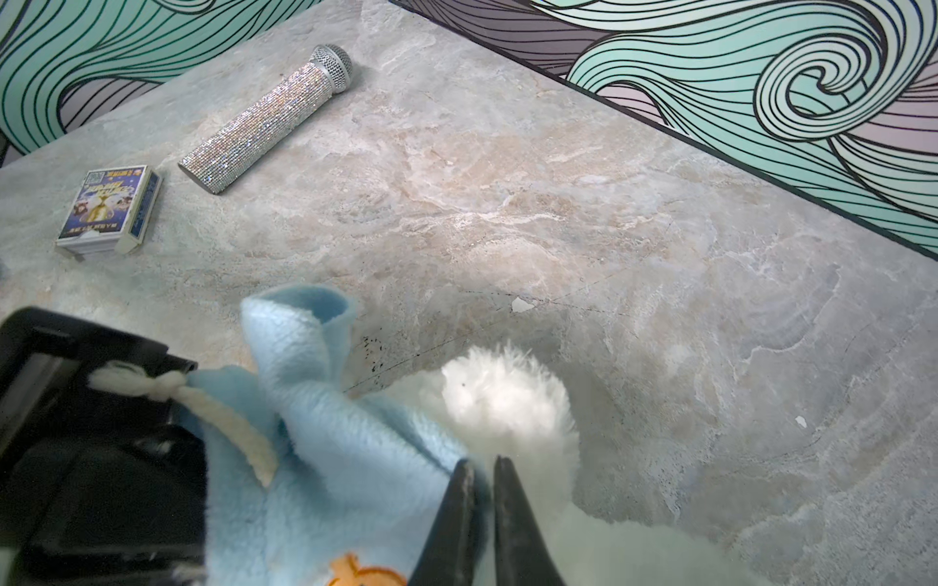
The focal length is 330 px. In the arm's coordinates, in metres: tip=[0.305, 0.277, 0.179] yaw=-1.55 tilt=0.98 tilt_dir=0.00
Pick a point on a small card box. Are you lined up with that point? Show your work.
Small card box: pixel (108, 208)
Going straight down, the gripper lands at: (470, 483)
Error right in the picture ≈ -0.357 m
Error up in the picture ≈ 0.221 m
Picture right, in the arm's axes = (cos(yaw), sin(yaw)) = (cos(-1.55), sin(-1.55)) = (0.021, -1.000)
Picture up, in the arm's axes = (-sin(yaw), cos(yaw)) = (1.000, 0.021)
Move = error right * picture right + error up * picture up = -0.357 * (0.021, -1.000) + 0.221 * (1.000, 0.021) = (0.214, 0.362) m
New position = tip + move = (0.305, 0.277) + (0.214, 0.362) = (0.519, 0.639) m
Length of the move = sqrt(0.214^2 + 0.362^2) = 0.421 m
Lined up (within 0.02 m)? 0.421 >= 0.02, so no
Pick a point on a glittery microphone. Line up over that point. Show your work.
Glittery microphone: pixel (269, 118)
Going straight down, the gripper lands at: (470, 483)
Error right in the picture ≈ -0.230 m
Error up in the picture ≈ 0.335 m
Picture right, in the arm's axes = (cos(yaw), sin(yaw)) = (cos(-1.55), sin(-1.55)) = (0.021, -1.000)
Picture up, in the arm's axes = (-sin(yaw), cos(yaw)) = (1.000, 0.021)
Move = error right * picture right + error up * picture up = -0.230 * (0.021, -1.000) + 0.335 * (1.000, 0.021) = (0.330, 0.237) m
New position = tip + move = (0.305, 0.277) + (0.330, 0.237) = (0.635, 0.514) m
Length of the move = sqrt(0.330^2 + 0.237^2) = 0.406 m
Lined up already (within 0.02 m)? 0.406 >= 0.02, so no
